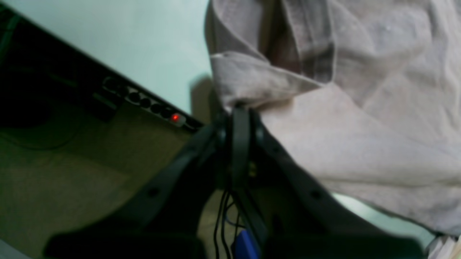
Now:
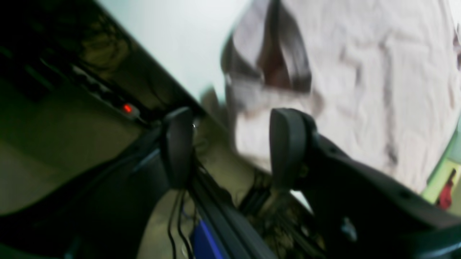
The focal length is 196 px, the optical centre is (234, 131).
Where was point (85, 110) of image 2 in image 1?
[143, 123]
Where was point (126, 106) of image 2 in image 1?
[175, 116]
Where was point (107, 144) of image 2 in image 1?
[164, 151]
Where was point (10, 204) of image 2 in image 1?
[100, 207]
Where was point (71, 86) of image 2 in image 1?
[129, 104]
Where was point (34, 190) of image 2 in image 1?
[114, 195]
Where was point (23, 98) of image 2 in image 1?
[97, 119]
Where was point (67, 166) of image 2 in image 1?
[136, 173]
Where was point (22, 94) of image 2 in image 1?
[96, 117]
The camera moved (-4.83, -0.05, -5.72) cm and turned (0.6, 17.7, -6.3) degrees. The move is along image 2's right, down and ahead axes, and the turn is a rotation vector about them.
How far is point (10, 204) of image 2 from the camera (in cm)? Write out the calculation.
Same point in image 1: (100, 207)
Lens distortion: too large to triangulate
Depth ≈ 67.5 cm
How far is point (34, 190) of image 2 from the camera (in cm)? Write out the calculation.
Same point in image 1: (114, 195)
Lens distortion: too large to triangulate
Depth ≈ 69.7 cm
